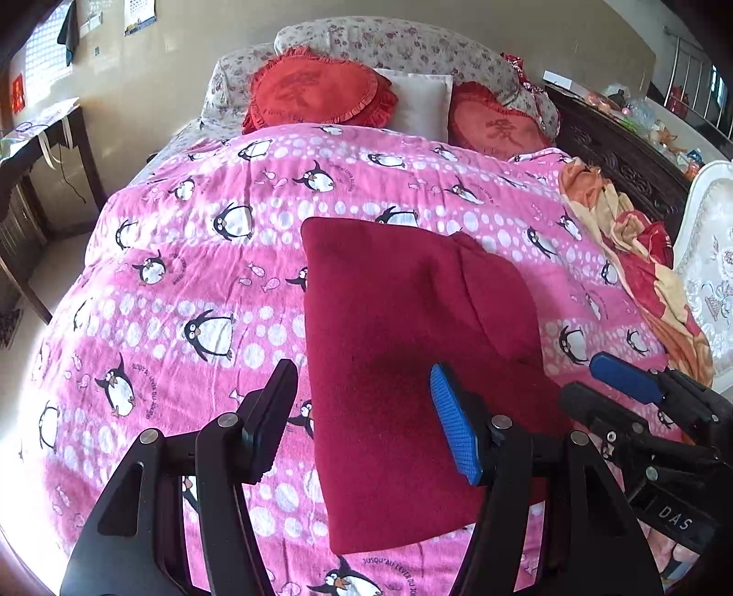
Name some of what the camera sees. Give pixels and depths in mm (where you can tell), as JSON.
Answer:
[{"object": "dark red garment", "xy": [412, 339], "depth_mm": 177}, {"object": "pink penguin blanket", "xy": [183, 275], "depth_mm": 256}, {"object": "white pillow", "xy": [422, 101], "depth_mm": 656}, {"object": "white chair", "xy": [710, 275]}]

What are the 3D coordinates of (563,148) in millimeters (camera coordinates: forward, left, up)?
(908, -916, 693)

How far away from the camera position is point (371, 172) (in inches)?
13.03

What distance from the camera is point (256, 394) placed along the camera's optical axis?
0.090m

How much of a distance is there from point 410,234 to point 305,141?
0.772 ft

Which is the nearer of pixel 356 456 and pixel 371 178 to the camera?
pixel 356 456

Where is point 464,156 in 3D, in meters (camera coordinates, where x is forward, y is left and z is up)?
(0.415, -0.174, 0.246)

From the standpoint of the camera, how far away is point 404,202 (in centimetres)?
31.5

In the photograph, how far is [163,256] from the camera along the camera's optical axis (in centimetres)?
26.9

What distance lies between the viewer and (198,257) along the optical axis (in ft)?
0.903

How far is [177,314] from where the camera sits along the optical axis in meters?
0.233

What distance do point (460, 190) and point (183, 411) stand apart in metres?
0.391

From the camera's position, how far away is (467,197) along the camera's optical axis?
0.331m

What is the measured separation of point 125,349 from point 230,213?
19.2 centimetres

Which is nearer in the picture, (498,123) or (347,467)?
(347,467)

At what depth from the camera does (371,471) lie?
13.4 centimetres

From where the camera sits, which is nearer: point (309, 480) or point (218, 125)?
point (309, 480)

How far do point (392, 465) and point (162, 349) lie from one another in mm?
219
